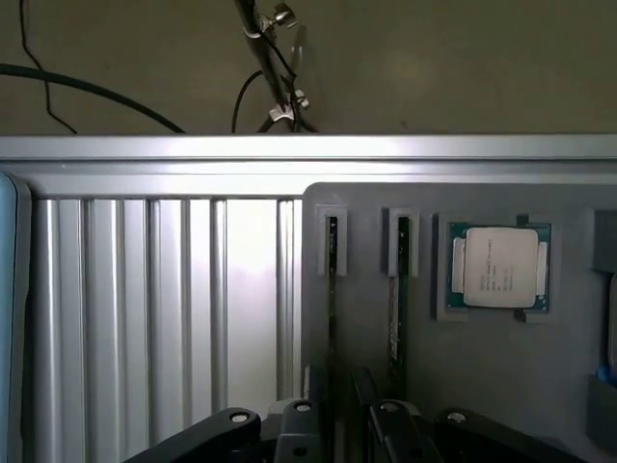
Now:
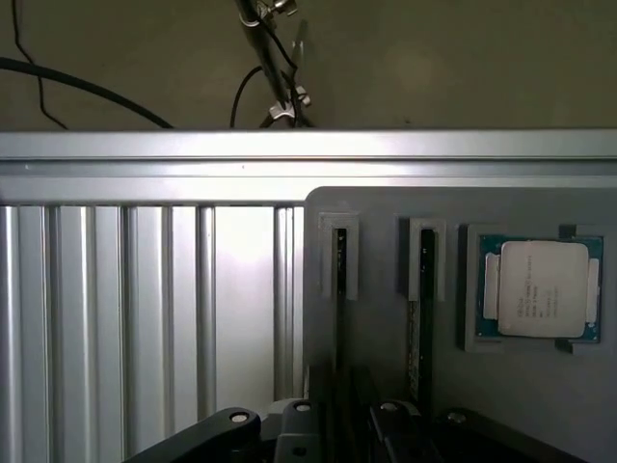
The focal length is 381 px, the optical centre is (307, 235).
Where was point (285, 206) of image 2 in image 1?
[286, 199]
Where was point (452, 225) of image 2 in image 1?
[426, 214]
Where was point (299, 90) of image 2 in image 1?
[298, 93]
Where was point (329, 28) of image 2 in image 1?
[327, 32]
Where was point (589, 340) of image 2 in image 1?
[539, 310]
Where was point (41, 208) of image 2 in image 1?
[78, 202]
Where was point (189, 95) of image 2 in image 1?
[192, 97]
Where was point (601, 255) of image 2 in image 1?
[549, 239]
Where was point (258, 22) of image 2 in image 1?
[260, 35]
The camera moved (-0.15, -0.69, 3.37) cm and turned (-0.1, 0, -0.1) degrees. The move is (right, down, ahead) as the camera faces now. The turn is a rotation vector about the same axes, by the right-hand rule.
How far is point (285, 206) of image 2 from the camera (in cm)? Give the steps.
Same point in image 1: (286, 199)
Lens distortion: small
Corrected for the turn = (286, 199) rotated by (0.1, 0, 0.1) degrees = (286, 198)
Shift in y = 198 - 206 = -8 px, too small to triangulate
Depth by eye: about 19.2 cm
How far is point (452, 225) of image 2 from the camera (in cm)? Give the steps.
Same point in image 1: (426, 214)
Lens distortion: small
Corrected for the turn = (426, 214) rotated by (0.1, 0, 0.1) degrees = (426, 214)
Shift in x = 426 - 452 = -26 px
Pixels from centre = 426 - 307 = 119 px
Depth = (focal length * move right - pixels from centre * move ahead) / shift = (381 * (-0.15) - 119 * 3.37) / (-26) = (-57.15 - 401.03) / (-26) = -458.18 / (-26) = 17.6 cm
